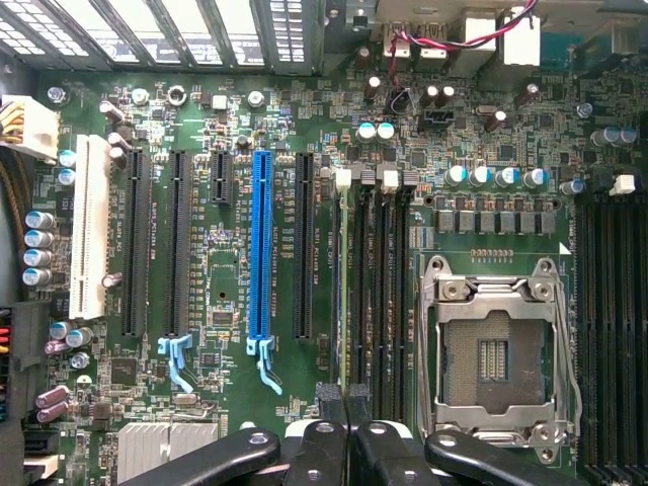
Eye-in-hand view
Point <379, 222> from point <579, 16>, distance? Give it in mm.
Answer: approximately 131 mm
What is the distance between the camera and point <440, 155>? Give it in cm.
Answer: approximately 20.4 cm
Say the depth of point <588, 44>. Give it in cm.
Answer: approximately 19.8 cm
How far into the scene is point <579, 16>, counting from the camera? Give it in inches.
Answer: approximately 7.1 in
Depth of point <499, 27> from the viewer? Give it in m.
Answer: approximately 0.177 m
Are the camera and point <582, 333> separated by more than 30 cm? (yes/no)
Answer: no
